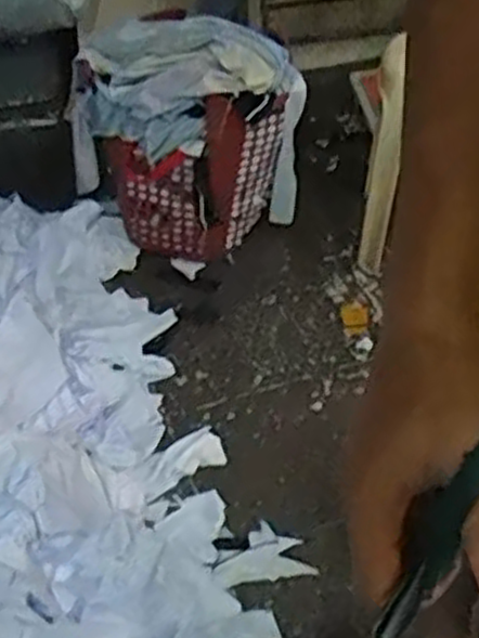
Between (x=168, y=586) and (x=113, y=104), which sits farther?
(x=113, y=104)

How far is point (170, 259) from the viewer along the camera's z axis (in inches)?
69.48

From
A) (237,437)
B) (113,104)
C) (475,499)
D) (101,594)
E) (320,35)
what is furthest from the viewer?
(320,35)

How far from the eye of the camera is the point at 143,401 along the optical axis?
1.477 meters

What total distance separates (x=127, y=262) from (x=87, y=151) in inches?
9.69

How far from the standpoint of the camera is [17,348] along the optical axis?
4.530ft

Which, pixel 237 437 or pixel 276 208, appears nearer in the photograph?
pixel 237 437

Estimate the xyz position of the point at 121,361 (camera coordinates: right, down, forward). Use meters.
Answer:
(-0.219, 0.078, 1.533)

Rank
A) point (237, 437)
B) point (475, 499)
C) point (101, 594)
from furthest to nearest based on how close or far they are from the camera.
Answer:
point (237, 437), point (101, 594), point (475, 499)

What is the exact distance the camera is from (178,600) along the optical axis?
1194 mm

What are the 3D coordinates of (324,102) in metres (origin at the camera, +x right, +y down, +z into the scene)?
(0.222, -0.567, 2.138)

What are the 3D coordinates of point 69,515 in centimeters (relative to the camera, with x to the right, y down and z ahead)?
(-24.0, 27.8, 116.8)

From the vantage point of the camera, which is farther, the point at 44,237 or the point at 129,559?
the point at 44,237

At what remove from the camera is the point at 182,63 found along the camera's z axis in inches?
62.19

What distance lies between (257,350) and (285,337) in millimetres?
65

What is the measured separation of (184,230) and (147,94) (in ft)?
0.946

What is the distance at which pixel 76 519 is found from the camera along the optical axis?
117.7 cm

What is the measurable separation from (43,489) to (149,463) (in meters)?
0.254

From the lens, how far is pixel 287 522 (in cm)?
131.5

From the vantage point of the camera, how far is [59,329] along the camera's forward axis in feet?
5.120

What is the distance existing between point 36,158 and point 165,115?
2.166ft

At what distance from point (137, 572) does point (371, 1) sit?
1.658m

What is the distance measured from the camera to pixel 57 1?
190.8 centimetres
